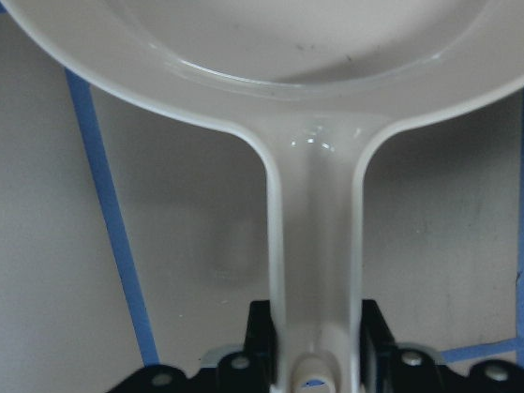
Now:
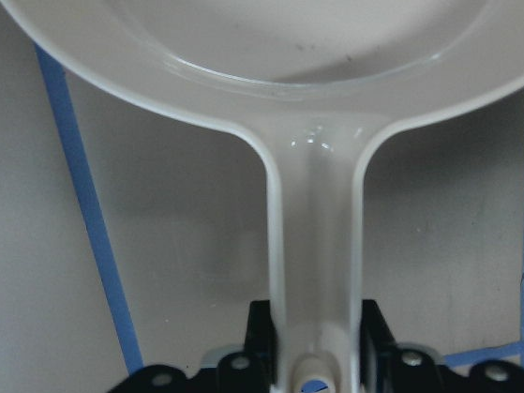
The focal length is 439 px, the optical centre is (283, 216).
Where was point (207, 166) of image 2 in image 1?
[219, 170]
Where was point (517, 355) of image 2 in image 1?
[513, 352]
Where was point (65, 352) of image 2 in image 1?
[84, 344]
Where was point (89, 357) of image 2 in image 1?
[107, 349]
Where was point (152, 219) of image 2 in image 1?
[167, 220]
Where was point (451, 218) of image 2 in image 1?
[449, 219]
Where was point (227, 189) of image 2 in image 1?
[238, 192]
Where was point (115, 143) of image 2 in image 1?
[135, 148]
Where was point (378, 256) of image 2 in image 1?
[379, 255]
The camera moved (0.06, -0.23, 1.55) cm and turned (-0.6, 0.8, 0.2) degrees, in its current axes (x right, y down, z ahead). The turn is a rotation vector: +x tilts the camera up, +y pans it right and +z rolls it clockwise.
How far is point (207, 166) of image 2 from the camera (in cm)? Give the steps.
Match in image 1: (219, 170)
Lens distortion: small
With the camera's turn undone = (219, 170) rotated by (0.6, -0.8, -0.2) degrees = (212, 165)
Parallax in x = 212 - 207 = 5 px, too small to triangulate
Depth by eye ≈ 22.5 cm
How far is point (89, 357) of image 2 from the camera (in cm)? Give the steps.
Match in image 1: (107, 349)
Lens distortion: small
With the camera's turn undone = (107, 349) rotated by (0.6, -0.8, -0.2) degrees = (101, 345)
Parallax in x = 101 - 89 = 12 px
Pixels from centre = 101 - 283 = -182 px
Depth = (focal length · move right - pixels from centre · move ahead) / parallax = (439 · 0.06 - (-182) · 1.55) / 12 = (26.34 - (-282.1)) / 12 = 308.44 / 12 = 25.7 cm
